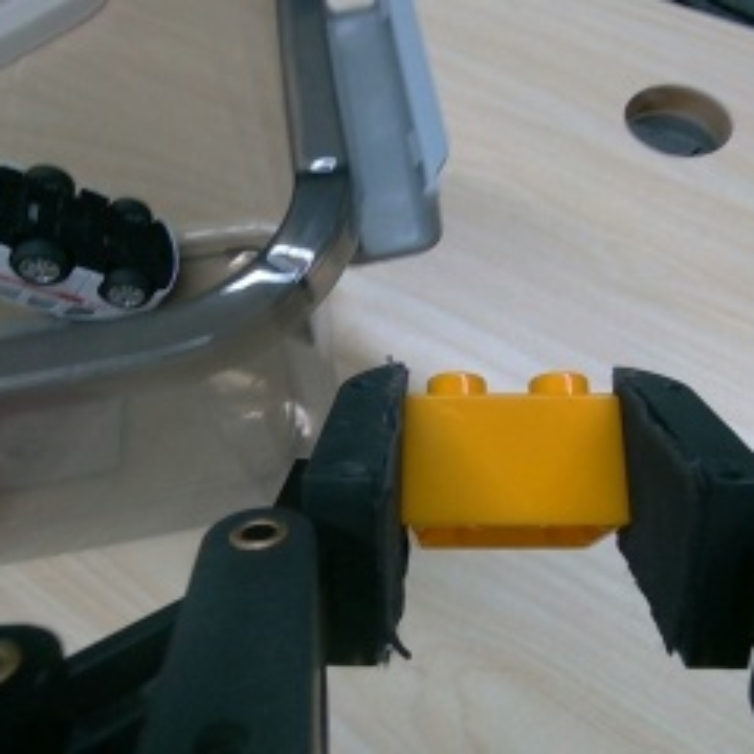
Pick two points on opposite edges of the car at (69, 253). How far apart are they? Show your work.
Real size ~ 4.6 cm
Endpoints: (50, 314), (90, 191)
Apparent size = sqrt((90 - 50)**2 + (314 - 191)**2) = 129 px
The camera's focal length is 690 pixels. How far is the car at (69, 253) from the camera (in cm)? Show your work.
Distance = focal length * real size / apparent size = 690 * 4.6 / 129 = 24.6 cm
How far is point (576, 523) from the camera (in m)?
0.088
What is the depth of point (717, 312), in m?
0.264
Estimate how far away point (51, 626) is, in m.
0.210
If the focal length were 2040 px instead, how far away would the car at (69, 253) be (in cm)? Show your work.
Distance = focal length * real size / apparent size = 2040 * 4.6 / 129 = 72.7 cm
